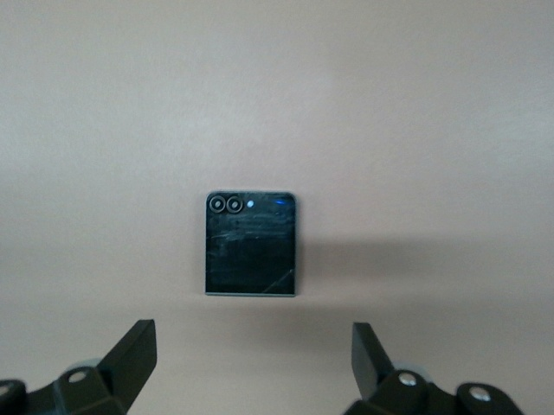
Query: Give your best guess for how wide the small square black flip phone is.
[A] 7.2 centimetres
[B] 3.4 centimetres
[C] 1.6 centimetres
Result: [A] 7.2 centimetres
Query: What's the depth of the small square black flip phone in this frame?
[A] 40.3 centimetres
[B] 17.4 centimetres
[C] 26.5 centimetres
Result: [C] 26.5 centimetres
